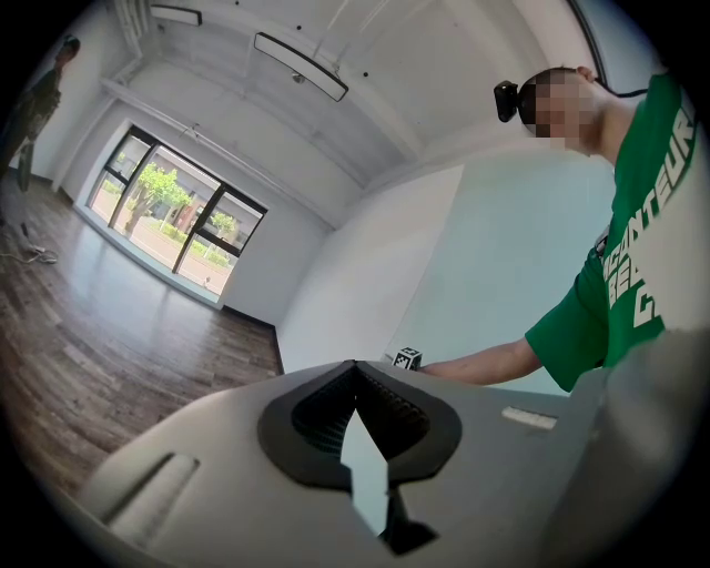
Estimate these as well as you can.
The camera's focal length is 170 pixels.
Operator: Estimate how far from the lens the spot at pixel (251, 320) is. Measure in metres.
Robot: 2.52
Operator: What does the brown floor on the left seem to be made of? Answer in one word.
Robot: Wood
Operator: Nearer to camera: the spot at pixel (301, 149), or the white wall seen at (343, 266)?
Robot: white wall seen at (343, 266)
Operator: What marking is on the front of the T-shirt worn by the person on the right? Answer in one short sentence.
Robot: It has large white lettering printed on it.
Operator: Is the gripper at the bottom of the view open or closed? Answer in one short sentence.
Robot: The black fingers meet at their tips, so the gripper is closed.
